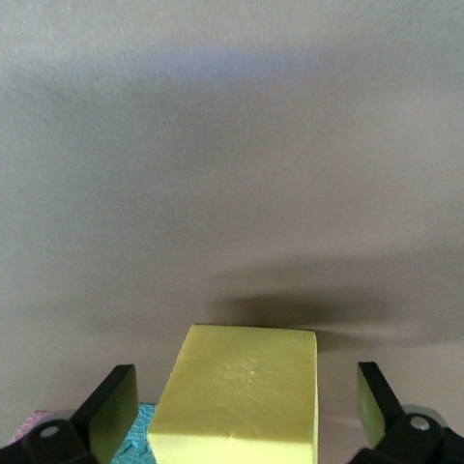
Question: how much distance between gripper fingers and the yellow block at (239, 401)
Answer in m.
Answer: Around 0.020 m.

